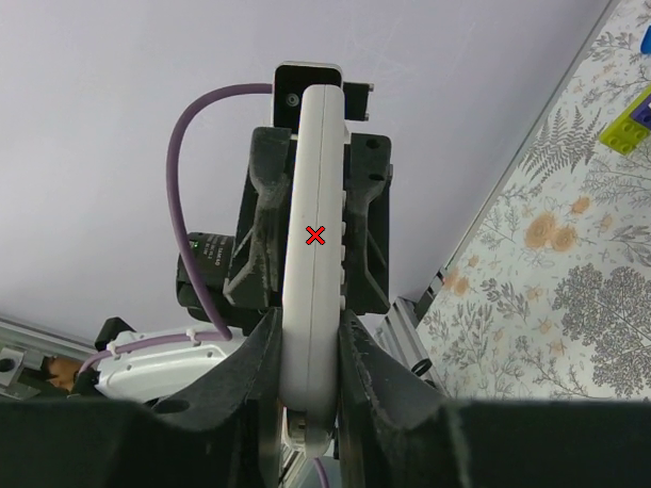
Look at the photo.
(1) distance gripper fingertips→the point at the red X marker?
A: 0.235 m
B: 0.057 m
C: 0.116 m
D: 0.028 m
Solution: D
